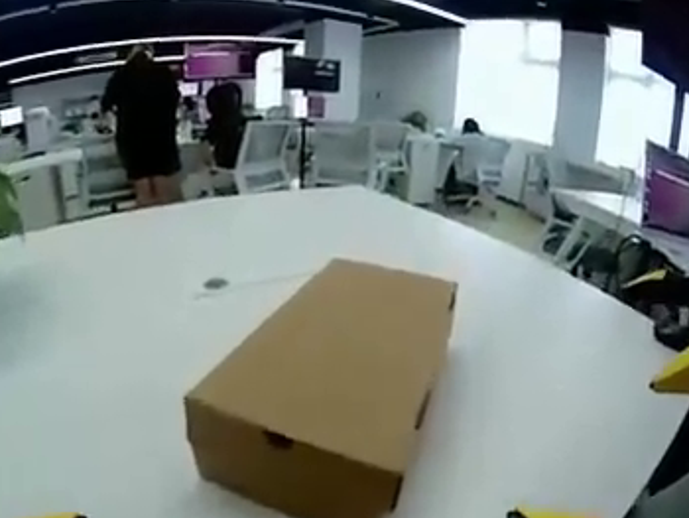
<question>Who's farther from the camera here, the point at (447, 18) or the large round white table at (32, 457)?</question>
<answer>The point at (447, 18).</answer>
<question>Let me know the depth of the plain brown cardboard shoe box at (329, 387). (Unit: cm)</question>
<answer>28.3 cm.</answer>
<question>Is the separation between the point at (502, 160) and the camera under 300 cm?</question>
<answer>No.</answer>
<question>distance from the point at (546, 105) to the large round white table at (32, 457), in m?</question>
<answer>5.793 m.</answer>
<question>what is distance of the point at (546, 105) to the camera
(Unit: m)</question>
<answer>4.738 m.</answer>
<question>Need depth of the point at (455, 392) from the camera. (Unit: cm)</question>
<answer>42.8 cm.</answer>
